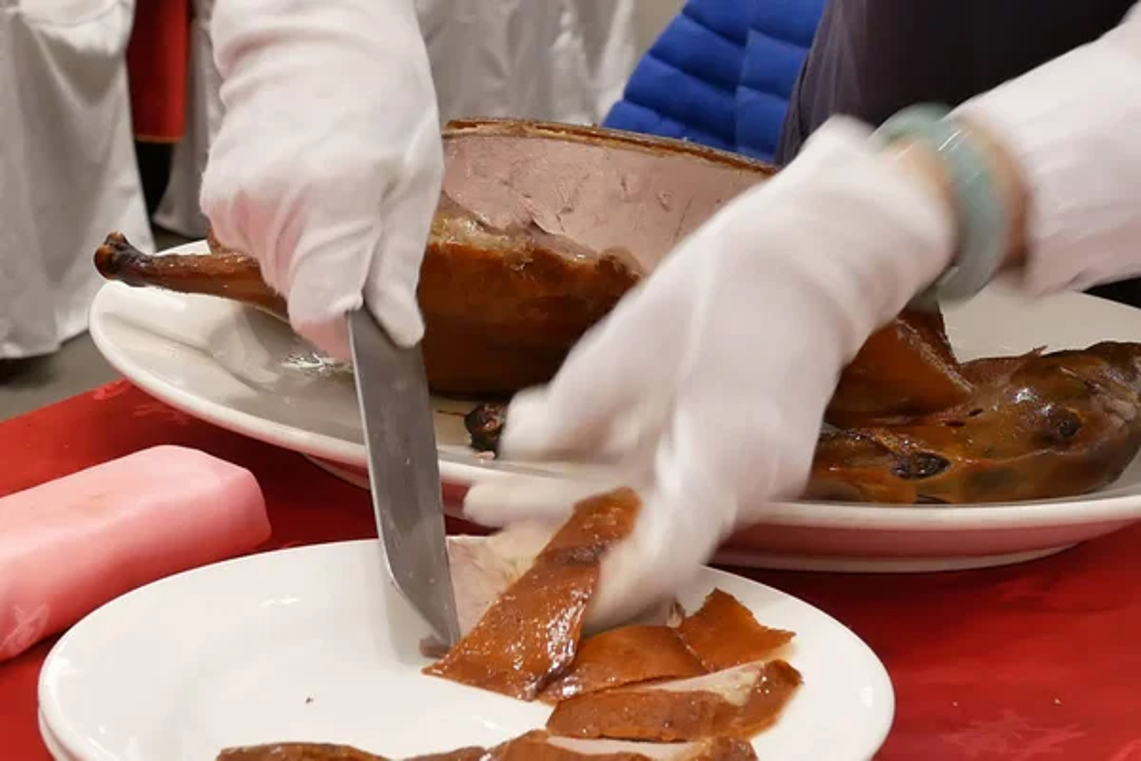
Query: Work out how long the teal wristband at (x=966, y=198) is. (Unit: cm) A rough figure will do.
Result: 7cm
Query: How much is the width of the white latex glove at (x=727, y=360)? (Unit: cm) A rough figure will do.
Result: 8cm
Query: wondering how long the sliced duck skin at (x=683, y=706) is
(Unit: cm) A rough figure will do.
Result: 8cm
